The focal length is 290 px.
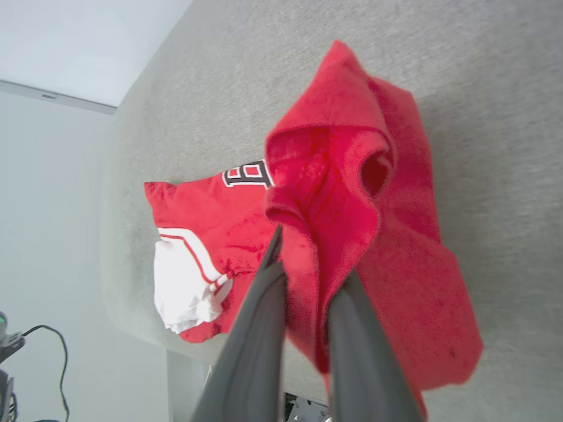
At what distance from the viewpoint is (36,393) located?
772 millimetres

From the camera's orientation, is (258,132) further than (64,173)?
No

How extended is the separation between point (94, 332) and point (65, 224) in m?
0.34

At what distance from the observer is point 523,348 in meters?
0.13

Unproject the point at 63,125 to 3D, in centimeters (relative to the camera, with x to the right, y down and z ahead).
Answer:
(-71.7, -28.3, 96.2)

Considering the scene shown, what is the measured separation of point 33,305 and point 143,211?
2.166 ft

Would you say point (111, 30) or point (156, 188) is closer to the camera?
point (156, 188)

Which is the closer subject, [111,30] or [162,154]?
[162,154]

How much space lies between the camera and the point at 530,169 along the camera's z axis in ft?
0.40

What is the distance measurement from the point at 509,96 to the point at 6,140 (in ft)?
3.88

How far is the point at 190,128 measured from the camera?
35.2 centimetres

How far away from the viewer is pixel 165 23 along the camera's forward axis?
0.67m

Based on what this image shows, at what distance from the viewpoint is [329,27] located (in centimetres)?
20.6

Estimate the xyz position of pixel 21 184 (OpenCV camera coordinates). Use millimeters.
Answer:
(-762, -77, 859)

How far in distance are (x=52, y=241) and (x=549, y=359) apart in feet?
3.62

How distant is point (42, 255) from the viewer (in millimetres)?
851

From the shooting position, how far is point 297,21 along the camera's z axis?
23.1 cm
